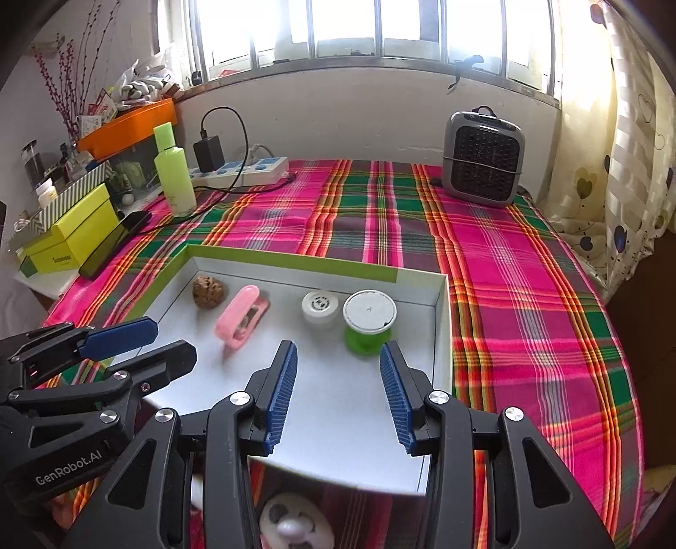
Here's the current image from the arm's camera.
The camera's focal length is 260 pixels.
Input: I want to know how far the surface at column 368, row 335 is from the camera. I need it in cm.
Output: 17.0 cm
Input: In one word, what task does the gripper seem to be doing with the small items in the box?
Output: Sorting
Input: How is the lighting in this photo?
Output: Bright daylight comes through the window at the back, which looks washed out, while the table is clearly lit.
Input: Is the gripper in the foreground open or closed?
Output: Open, with nothing held
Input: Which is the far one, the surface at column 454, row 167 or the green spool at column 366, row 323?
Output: the surface at column 454, row 167
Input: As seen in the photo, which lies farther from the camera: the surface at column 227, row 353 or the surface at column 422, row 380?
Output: the surface at column 227, row 353
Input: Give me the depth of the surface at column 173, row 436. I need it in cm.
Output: 5.5 cm
